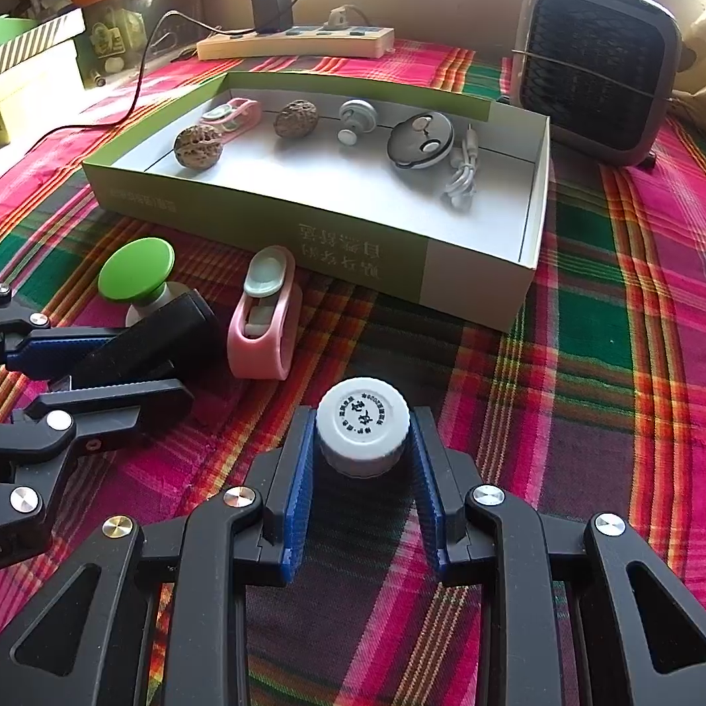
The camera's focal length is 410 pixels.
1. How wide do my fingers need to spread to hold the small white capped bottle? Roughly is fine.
About 3 cm, judging by the image.
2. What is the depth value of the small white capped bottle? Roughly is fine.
Its depth is about 11 cm.
